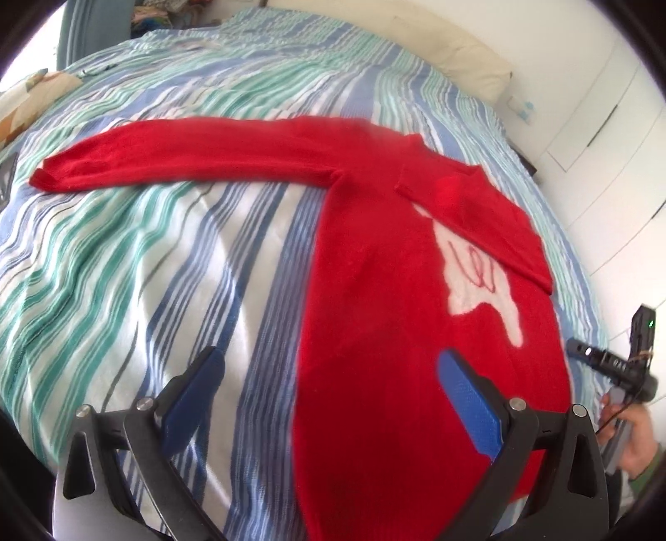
Okay, the point at (129, 368) versus the point at (381, 98): which one's closer to the camera?
Answer: The point at (129, 368)
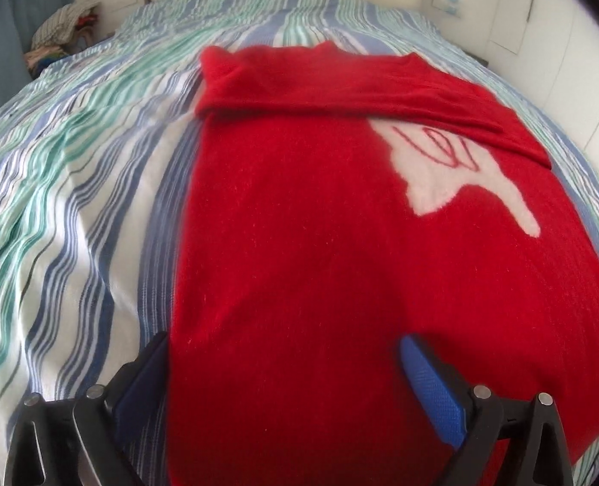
Okay, the point at (212, 315) versus the point at (418, 97): which one's closer to the camera?
Answer: The point at (212, 315)
